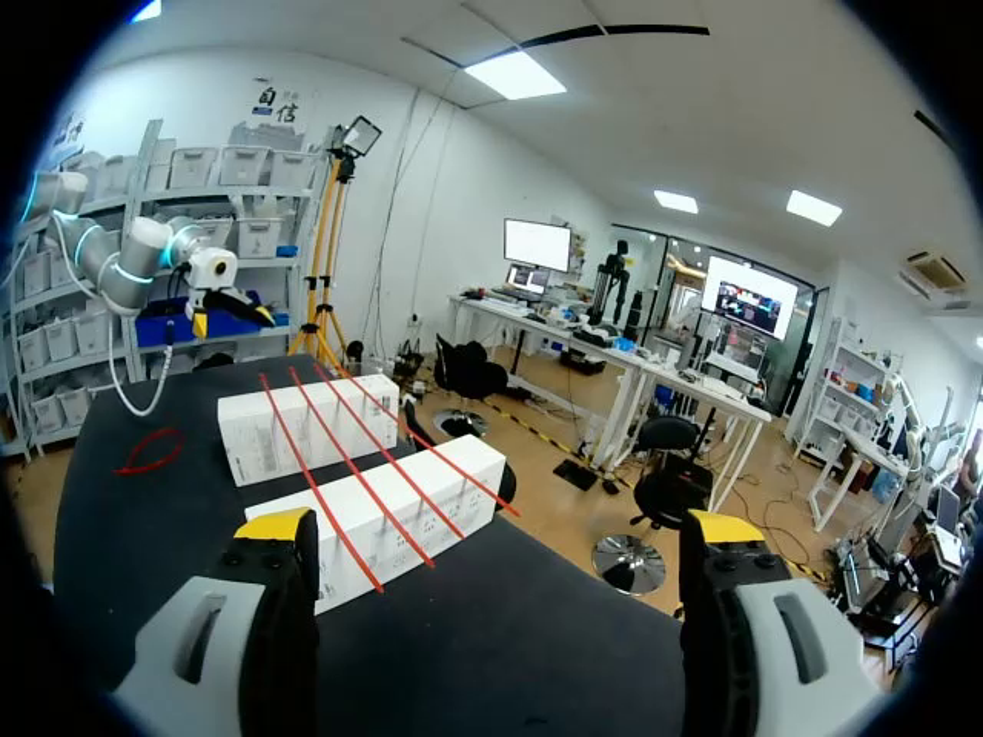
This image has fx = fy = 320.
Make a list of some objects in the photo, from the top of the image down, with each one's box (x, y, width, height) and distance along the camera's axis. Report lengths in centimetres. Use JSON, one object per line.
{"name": "white storage bin", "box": [270, 150, 48, 39], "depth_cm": 127.0}
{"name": "computer monitor", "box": [504, 218, 67, 55], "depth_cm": 233.3}
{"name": "white storage bin", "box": [238, 218, 45, 40], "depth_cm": 126.8}
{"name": "black office chair", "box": [435, 335, 73, 103], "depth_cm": 191.5}
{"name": "white cardboard box", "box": [218, 375, 180, 112], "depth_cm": 33.2}
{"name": "black office chair", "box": [402, 399, 116, 114], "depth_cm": 100.9}
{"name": "black office chair", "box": [591, 416, 122, 180], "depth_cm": 115.8}
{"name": "white cardboard box", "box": [246, 436, 259, 178], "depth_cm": 26.3}

